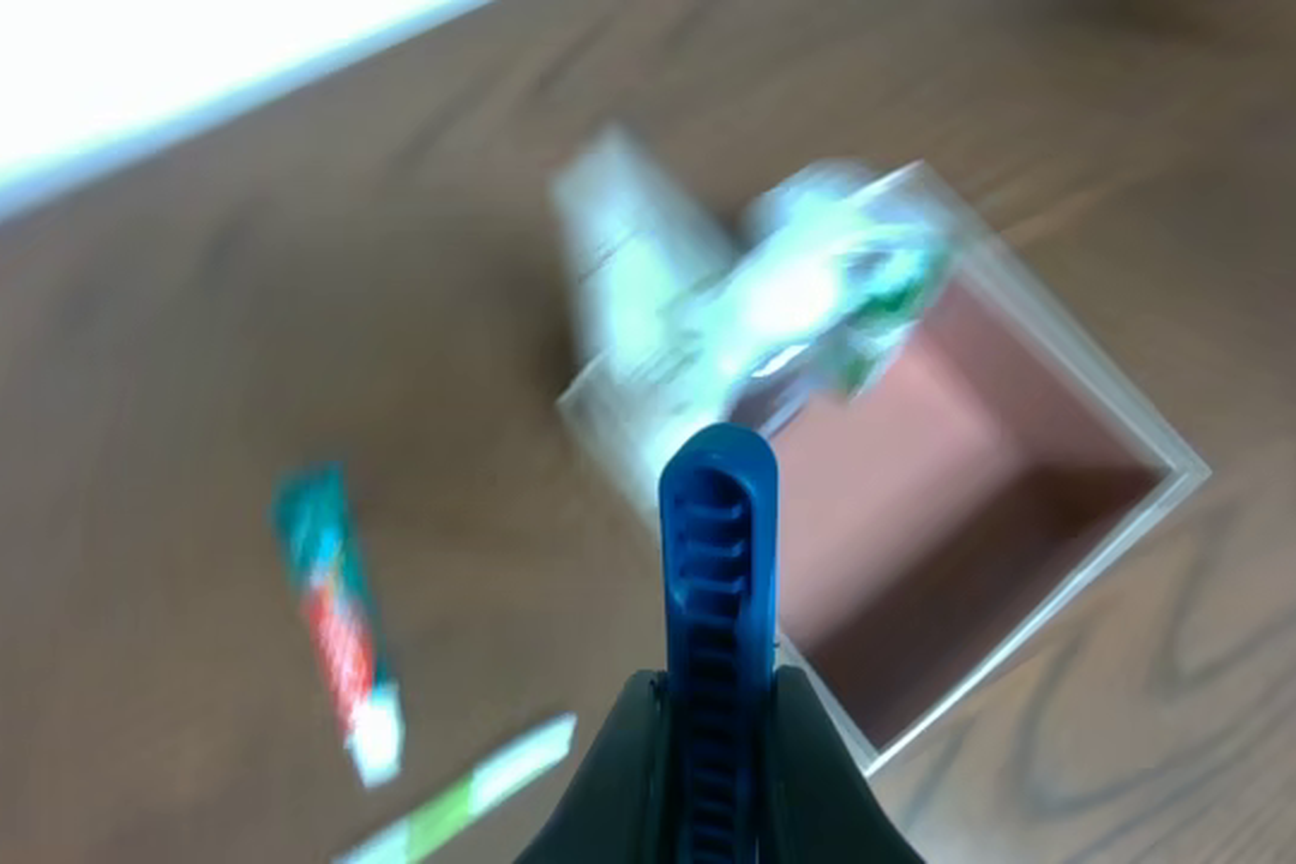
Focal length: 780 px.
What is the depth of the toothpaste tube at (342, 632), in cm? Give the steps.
True span: about 15.5 cm
Edges: (302, 475), (381, 781)
Apparent span = sqrt((381 - 302)^2 + (781 - 475)^2) = 316 px
Distance = focal length * true span / apparent span = 780 * 15.5 / 316 = 38.3 cm
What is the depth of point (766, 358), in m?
0.31
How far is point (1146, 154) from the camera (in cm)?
50.6
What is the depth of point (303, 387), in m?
0.41
